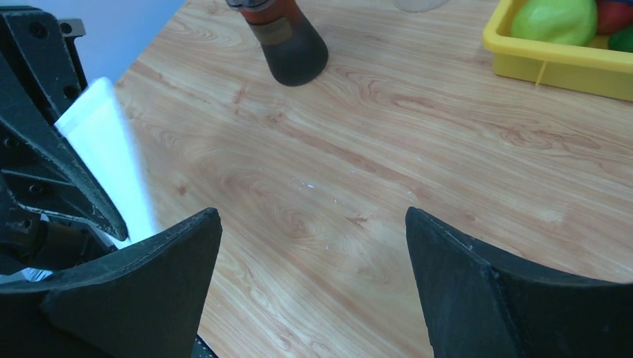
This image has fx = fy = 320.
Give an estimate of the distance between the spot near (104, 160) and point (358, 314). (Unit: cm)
25.6 centimeters
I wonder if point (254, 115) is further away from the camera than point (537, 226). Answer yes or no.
yes
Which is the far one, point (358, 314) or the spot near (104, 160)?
point (358, 314)
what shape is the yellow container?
It looks like a rectangular tray with raised sides and rounded corners.
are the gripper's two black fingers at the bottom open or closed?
open
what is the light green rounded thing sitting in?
the yellow container
